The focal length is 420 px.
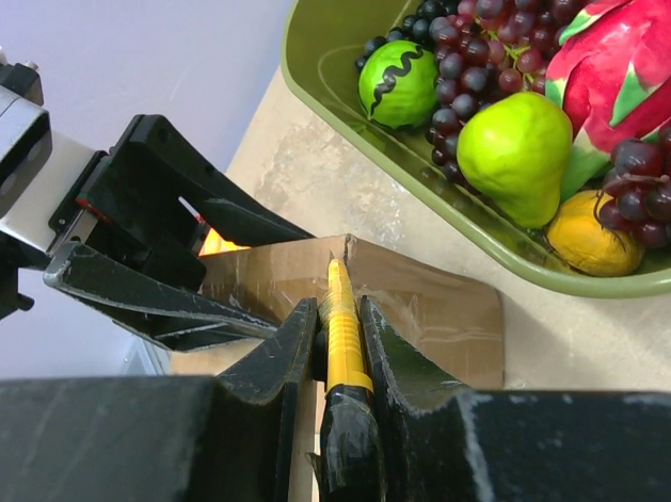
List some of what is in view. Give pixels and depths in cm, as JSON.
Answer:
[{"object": "yellow utility knife", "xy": [340, 326], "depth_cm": 11.2}, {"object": "box", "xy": [442, 316], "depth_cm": 27.7}]

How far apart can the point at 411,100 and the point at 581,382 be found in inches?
10.73

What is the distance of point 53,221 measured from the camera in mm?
202

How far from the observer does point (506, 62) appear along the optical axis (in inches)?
13.99

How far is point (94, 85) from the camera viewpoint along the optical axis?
22.87 inches

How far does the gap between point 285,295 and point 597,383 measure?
0.25m

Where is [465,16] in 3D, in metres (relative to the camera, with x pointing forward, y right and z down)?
(0.378, 0.118, -0.213)

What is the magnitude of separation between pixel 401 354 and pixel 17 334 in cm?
84.2

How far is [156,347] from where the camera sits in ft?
2.57

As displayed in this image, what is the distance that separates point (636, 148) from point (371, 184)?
30.8 cm

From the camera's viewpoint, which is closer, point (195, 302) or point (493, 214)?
point (195, 302)

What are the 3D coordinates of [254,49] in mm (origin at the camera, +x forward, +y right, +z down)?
(671, -129, -321)

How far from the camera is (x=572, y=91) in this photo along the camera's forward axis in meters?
0.27

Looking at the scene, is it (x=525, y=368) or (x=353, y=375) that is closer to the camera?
(x=353, y=375)

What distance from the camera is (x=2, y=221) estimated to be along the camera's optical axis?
18.4cm

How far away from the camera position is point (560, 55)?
0.893ft

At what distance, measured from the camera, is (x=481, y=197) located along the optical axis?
339 millimetres

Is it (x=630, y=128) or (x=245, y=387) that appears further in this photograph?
(x=630, y=128)
